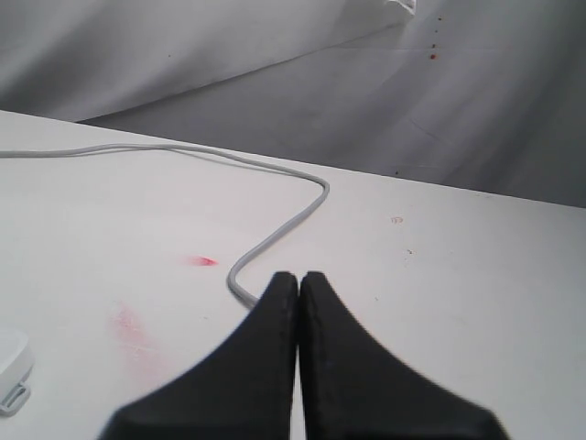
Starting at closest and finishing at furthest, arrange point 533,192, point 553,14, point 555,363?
1. point 555,363
2. point 553,14
3. point 533,192

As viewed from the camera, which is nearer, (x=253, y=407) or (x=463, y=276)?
(x=253, y=407)

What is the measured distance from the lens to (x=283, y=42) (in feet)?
2.761

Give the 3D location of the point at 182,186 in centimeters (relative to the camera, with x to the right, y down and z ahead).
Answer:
(-13.7, -1.9, 56.5)

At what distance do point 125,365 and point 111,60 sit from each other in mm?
745

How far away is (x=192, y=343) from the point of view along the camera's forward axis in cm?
34.6

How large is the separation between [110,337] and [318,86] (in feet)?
2.123

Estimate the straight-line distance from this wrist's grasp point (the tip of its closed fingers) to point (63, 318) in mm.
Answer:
301

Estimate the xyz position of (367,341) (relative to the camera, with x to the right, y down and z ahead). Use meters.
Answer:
(0.014, 0.025, 0.081)

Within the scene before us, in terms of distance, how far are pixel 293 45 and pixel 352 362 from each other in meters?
0.831

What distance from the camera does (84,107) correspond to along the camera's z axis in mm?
969

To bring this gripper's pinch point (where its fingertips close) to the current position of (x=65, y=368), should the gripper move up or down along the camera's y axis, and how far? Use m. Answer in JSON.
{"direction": "down", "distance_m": 0.082}

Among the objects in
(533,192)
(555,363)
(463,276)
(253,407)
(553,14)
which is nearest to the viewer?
(253,407)

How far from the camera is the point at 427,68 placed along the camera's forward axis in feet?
2.708

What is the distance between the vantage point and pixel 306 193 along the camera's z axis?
58.0 cm

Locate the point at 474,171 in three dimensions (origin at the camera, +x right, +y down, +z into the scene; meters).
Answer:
(0.359, -0.058, 0.891)

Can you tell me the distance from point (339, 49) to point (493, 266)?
51.2 cm

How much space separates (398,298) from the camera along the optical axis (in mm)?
418

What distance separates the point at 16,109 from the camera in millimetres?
999

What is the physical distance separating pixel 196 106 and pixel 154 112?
0.311 ft

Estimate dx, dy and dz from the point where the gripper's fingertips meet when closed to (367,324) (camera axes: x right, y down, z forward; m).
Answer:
(0.063, 0.070, 0.264)

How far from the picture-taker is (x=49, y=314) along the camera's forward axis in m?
0.357

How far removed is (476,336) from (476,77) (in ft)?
1.883

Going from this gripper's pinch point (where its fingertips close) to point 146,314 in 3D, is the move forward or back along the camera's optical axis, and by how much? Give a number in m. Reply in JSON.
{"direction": "forward", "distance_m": 0.247}

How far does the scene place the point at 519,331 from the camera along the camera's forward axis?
1.304 ft

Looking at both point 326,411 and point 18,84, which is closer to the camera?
point 326,411

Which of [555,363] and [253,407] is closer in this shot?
[253,407]
